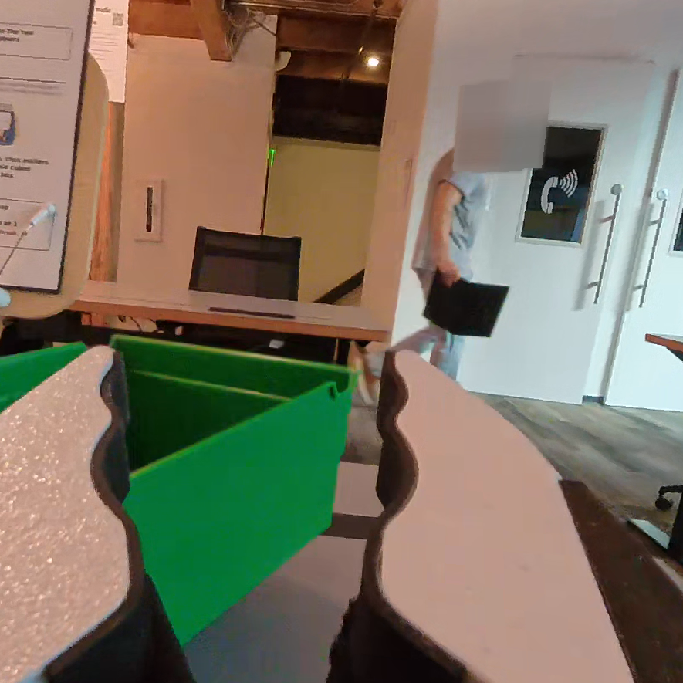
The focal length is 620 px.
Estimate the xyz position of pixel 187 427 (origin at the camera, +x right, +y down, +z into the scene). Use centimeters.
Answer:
(-11.3, 6.3, 43.1)

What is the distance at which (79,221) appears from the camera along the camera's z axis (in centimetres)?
50.3

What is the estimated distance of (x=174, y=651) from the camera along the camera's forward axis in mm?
149

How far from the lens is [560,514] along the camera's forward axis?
89mm

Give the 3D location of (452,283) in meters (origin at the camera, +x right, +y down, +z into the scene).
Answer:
(0.426, -0.217, 2.635)

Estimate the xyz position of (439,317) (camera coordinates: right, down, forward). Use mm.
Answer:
(387, -83, 2707)

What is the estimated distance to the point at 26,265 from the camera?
0.491 meters

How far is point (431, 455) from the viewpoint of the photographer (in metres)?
0.097

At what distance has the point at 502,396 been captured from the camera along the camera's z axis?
5.029 metres

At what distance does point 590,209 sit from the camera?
486.4cm

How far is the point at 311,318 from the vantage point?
1.866 metres

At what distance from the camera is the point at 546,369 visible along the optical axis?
5.001 meters
